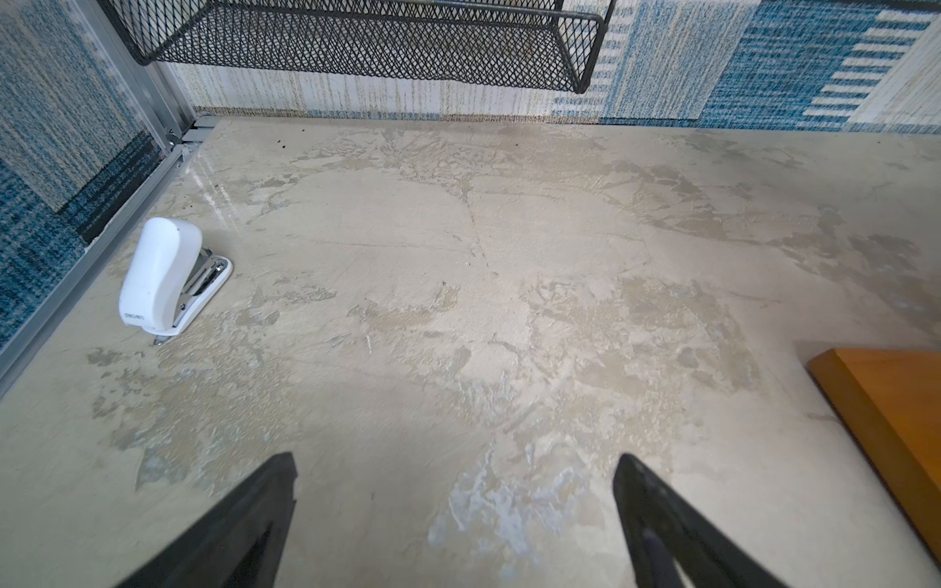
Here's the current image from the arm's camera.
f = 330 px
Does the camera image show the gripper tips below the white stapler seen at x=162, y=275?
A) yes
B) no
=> A)
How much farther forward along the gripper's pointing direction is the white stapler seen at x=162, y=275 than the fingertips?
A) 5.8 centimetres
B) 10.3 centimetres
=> B)
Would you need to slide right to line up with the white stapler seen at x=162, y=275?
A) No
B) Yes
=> A)
